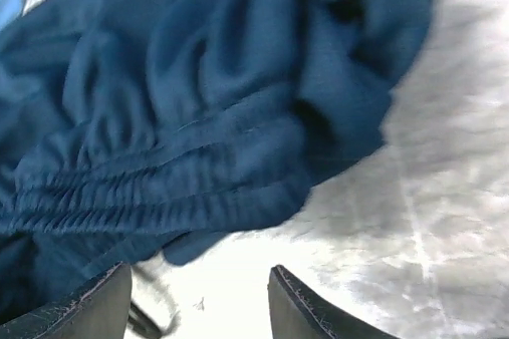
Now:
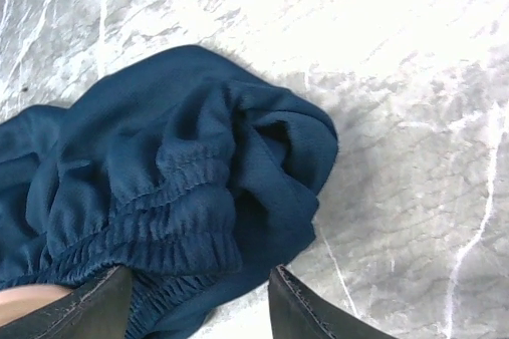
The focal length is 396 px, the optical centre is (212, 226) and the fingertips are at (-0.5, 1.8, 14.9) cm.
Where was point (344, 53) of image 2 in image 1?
out of view
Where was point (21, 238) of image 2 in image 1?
[56, 122]
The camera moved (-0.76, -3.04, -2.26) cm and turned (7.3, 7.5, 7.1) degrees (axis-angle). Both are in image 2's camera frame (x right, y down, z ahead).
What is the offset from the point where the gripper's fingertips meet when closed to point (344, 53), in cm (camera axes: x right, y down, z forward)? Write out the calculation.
Same point in image 1: out of view, so can't triangulate
Estimated depth ≈ 20.0 cm
Right of the camera ≈ 6.8 cm
Down from the camera ≈ -8.9 cm
From the fingertips = (right, down, depth) - fingertips = (6.8, -8.9, 20.0) - (-0.5, 1.8, 14.9) = (7.3, -10.7, 5.1) cm
Is that point where the fingertips would close? no
